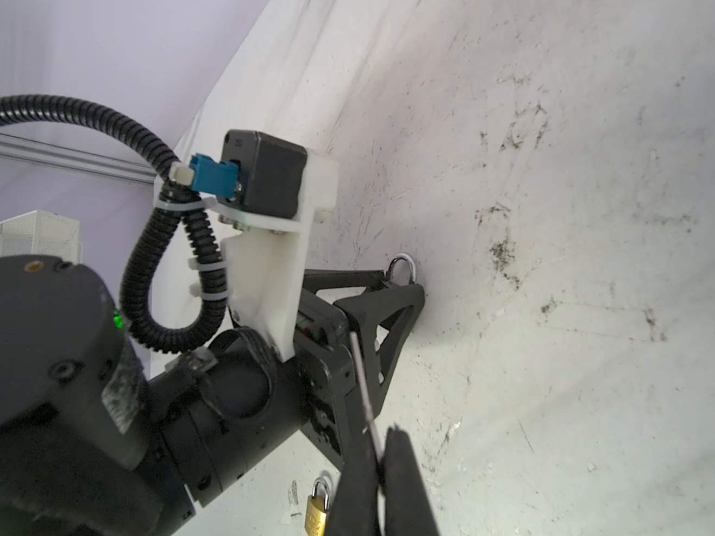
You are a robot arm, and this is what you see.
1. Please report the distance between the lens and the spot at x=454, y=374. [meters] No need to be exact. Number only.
0.23
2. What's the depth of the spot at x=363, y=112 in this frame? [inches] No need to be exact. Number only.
12
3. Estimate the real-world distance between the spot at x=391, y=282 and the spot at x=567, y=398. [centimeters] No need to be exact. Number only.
13
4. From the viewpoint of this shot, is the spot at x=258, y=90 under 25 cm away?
no
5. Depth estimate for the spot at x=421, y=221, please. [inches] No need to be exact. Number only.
10
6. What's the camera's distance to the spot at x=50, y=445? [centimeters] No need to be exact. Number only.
9
